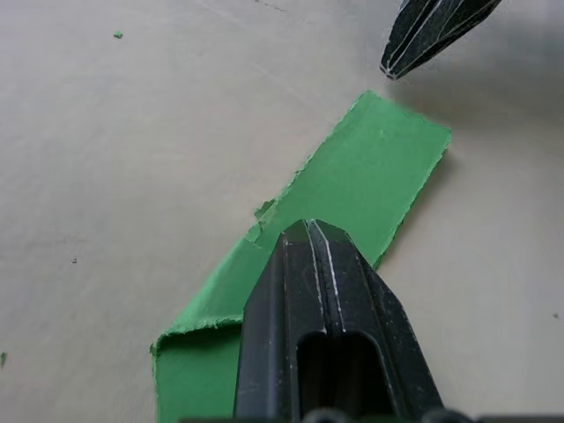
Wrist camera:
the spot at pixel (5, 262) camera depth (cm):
9.1
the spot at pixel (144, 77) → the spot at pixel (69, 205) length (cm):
5.4
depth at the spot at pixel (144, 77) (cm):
12.5
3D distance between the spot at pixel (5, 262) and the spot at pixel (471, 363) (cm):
13.0
